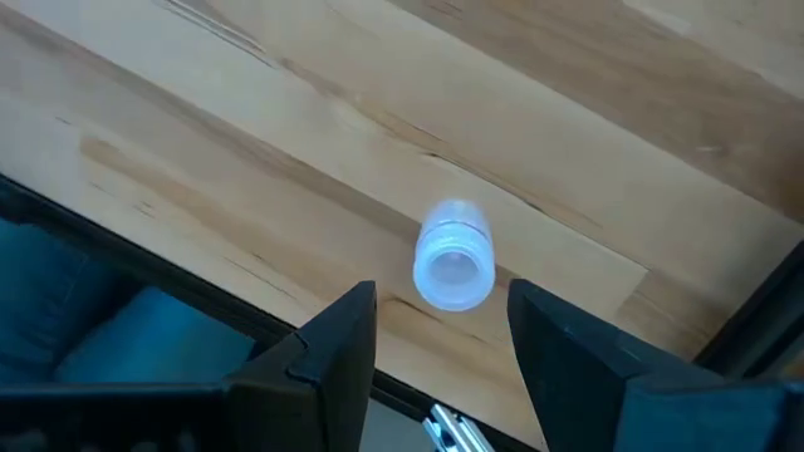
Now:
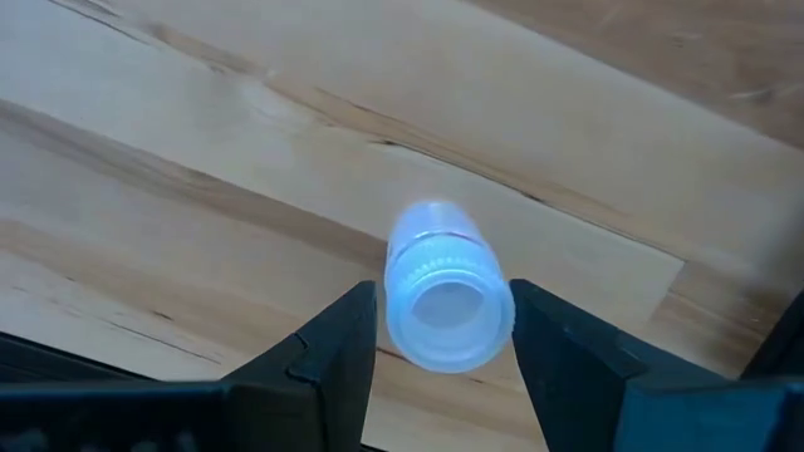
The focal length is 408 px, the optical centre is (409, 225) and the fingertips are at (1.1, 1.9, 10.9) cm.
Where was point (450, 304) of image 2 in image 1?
[453, 263]
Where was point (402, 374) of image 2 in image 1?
[418, 322]
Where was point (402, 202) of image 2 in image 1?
[435, 198]
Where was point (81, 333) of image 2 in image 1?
[206, 263]
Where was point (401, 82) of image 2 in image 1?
[448, 114]
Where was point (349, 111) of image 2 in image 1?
[409, 130]
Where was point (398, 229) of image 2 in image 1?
[430, 215]
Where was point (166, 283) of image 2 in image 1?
[266, 235]
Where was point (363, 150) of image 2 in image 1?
[414, 158]
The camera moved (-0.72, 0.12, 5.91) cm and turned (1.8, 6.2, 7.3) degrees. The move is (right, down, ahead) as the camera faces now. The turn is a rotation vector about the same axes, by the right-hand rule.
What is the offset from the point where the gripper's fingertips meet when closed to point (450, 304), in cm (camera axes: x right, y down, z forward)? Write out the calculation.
Same point in image 1: (453, 263)
Lens distortion: small
Corrected for the turn = (453, 263) rotated by (-1.8, -6.2, -7.3) degrees = (414, 273)
Shift in x = 414 − 450 = -36 px
Pixels from centre = 414 − 409 = 5 px
Depth = (focal length × move right − pixels from centre × move ahead) / shift = (408 × (-0.72) − 5 × 5.91) / (-36) = (-293.76 − 29.55) / (-36) = -323.31 / (-36) = 9.0 cm
Right of the camera = (x − centre x) × depth / focal length = (450 − 409) × 9.0 / 408 = 0.9 cm
Down from the camera = (y − centre y) × depth / focal length = (304 − 225) × 9.0 / 408 = 1.7 cm
Offset = (right, down, depth) − fingertips = (0.9, 1.7, 9.0) − (1.1, 1.9, 10.9) = (-0.2, -0.2, -1.9) cm
If I closed now, would that point be between the fingertips? yes
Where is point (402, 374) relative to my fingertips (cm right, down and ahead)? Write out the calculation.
Same point in image 1: (418, 322)
Lens distortion: small
Corrected for the turn = (418, 322) rotated by (-1.8, -6.2, -7.3) degrees = (387, 337)
Shift in y = 337 − 374 = -37 px
Pixels from centre = 337 − 225 = 112 px
Depth = (focal length × move down − pixels from centre × move ahead) / shift = (408 × 0.12 − 112 × 5.91) / (-37) = (48.96 − 661.92) / (-37) = -612.96 / (-37) = 16.6 cm
Right of the camera = (x − centre x) × depth / focal length = (402 − 409) × 16.6 / 408 = -0.3 cm
Down from the camera = (y − centre y) × depth / focal length = (374 − 225) × 16.6 / 408 = 6.1 cm
Offset = (right, down, depth) − fingertips = (-0.3, 6.1, 16.6) − (1.1, 1.9, 10.9) = (-1.4, 4.2, 5.7) cm
If I closed now, would that point be between the fingertips? no
